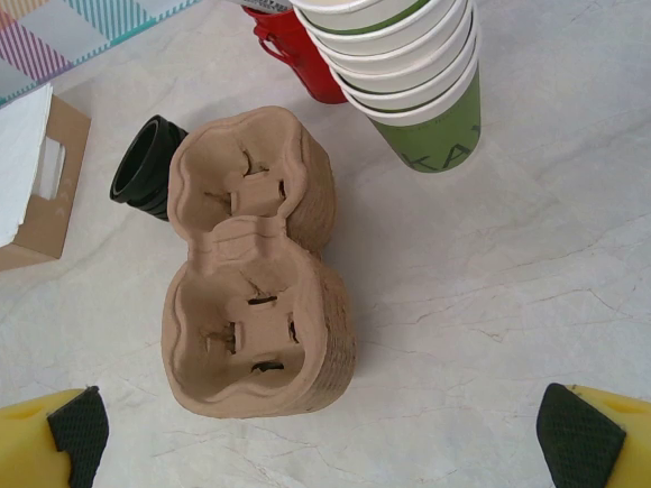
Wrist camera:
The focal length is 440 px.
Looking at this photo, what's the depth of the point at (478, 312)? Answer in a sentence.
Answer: The camera is separated from the point at (478, 312) by 30.7 centimetres.
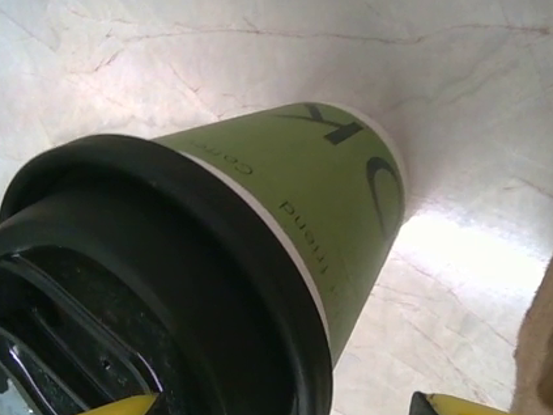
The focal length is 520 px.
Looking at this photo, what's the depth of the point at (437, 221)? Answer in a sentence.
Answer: The camera is separated from the point at (437, 221) by 18.5 centimetres.
